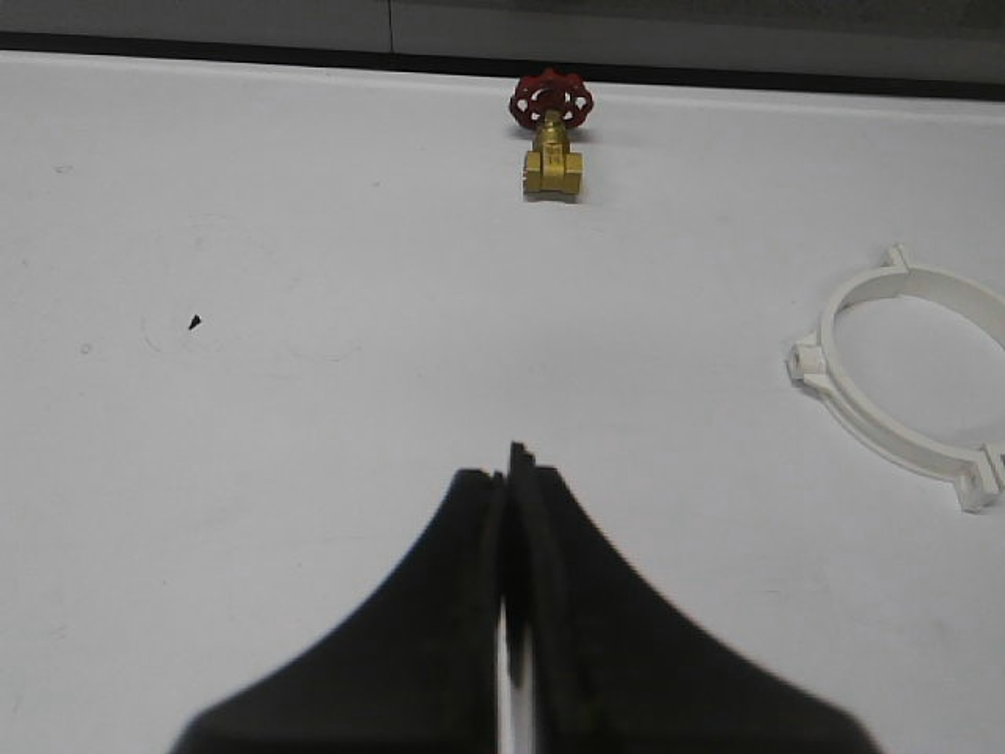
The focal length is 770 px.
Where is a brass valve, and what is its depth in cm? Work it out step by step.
Pixel: (550, 102)
Endpoints: (548, 190), (553, 70)
Apparent span = sqrt((553 - 548)^2 + (190 - 70)^2) = 120 px
Physical span ≈ 7.3 cm
Distance = focal length * physical span / apparent span = 770 * 7.3 / 120 = 46.8 cm
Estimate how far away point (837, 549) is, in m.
0.34
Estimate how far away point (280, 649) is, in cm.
30.4
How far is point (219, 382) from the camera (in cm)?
37.7
